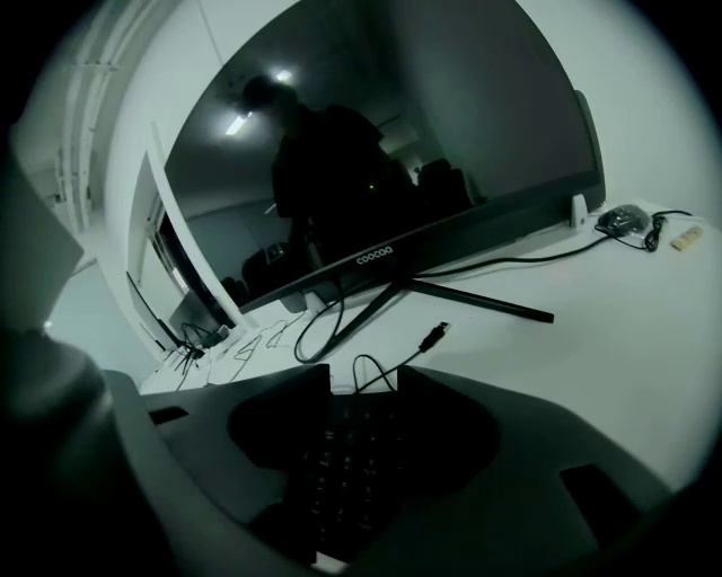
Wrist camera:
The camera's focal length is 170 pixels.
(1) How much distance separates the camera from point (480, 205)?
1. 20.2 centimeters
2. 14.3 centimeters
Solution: 2
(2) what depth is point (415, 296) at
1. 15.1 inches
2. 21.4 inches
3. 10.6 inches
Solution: 3
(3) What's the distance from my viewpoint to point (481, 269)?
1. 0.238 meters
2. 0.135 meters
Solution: 1
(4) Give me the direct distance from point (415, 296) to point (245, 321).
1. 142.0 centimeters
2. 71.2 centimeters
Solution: 2
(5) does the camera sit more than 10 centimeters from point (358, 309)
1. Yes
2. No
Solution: 1
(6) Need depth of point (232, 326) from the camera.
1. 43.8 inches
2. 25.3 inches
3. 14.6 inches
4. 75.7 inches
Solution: 2
